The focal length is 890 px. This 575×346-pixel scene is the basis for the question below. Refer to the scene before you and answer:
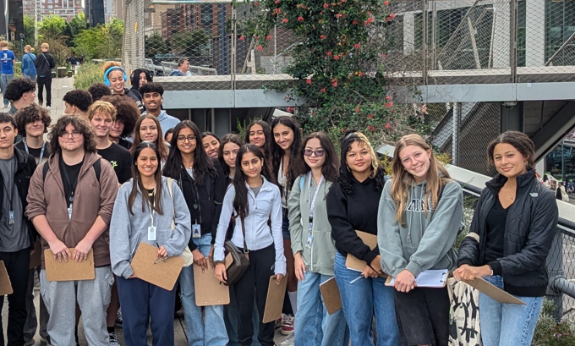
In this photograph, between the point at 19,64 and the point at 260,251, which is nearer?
the point at 260,251

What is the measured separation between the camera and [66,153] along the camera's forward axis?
252 inches

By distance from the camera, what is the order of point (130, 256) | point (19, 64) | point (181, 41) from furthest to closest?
point (19, 64) > point (181, 41) > point (130, 256)

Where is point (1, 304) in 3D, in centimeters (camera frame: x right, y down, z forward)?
(-210, 97, 638)

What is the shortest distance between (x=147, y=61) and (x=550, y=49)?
6.24m

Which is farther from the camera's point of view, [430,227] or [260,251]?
[260,251]

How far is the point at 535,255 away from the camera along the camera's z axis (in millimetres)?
4898

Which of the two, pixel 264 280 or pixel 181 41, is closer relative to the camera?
pixel 264 280

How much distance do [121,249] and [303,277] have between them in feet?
4.38

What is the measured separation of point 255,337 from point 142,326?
3.52 feet

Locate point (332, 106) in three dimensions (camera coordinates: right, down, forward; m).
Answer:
(0.65, -0.97, 13.12)

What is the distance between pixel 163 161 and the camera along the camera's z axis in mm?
7081

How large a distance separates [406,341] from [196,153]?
2.20 metres

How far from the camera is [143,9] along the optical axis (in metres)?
13.9

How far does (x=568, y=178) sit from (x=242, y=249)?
49750 millimetres

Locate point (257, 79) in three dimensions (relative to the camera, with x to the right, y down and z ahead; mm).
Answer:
(-460, -1423, 13567)

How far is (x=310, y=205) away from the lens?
252 inches

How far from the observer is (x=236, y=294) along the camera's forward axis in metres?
6.79

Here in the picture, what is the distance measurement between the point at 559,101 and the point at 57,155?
35.0 feet

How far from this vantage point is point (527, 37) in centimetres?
1415

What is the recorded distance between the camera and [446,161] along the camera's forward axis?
970 cm

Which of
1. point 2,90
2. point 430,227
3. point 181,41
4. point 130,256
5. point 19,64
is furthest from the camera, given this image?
point 19,64

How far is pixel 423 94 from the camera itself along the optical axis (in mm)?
13701
